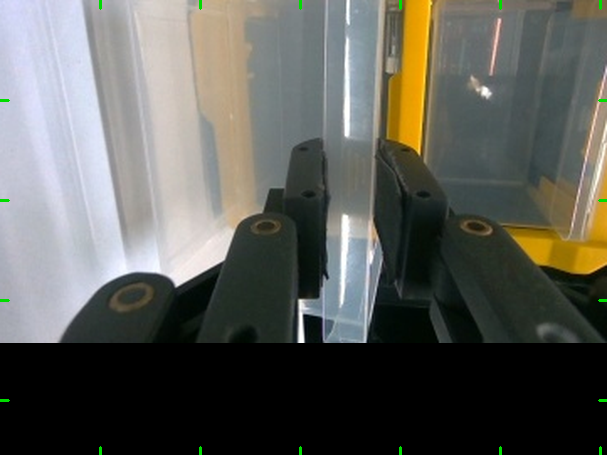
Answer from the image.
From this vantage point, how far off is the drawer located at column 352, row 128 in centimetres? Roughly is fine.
9 cm.
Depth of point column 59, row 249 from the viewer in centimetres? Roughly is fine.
13 cm.
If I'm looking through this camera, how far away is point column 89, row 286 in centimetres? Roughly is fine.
14 cm.
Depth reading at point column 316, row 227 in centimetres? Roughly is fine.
8 cm.
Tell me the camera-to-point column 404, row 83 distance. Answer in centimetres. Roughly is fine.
17 cm.
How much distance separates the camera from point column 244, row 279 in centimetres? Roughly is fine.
6 cm.
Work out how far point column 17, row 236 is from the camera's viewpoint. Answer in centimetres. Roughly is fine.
12 cm.
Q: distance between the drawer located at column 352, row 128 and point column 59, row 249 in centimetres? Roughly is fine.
11 cm.
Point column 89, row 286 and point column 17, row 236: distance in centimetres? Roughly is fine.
4 cm.
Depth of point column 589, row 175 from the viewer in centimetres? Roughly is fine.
17 cm.
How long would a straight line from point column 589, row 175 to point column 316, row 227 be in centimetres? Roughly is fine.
16 cm.
